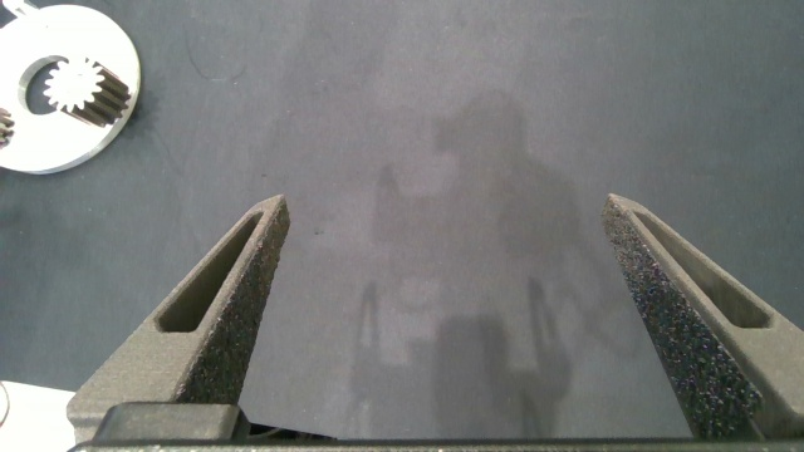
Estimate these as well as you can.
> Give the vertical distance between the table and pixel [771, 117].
Around 0.000 metres
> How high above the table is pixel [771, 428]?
Around 0.196 metres
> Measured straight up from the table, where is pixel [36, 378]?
Around 0.000 metres
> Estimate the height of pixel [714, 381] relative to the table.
Around 0.185 metres
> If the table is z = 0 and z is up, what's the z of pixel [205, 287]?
Around 0.187 metres
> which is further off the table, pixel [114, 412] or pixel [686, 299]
Pixel [114, 412]
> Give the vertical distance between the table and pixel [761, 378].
Around 0.196 metres
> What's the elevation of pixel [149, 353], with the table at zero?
Around 0.201 metres
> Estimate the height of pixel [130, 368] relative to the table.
Around 0.204 metres
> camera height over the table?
Around 0.271 metres
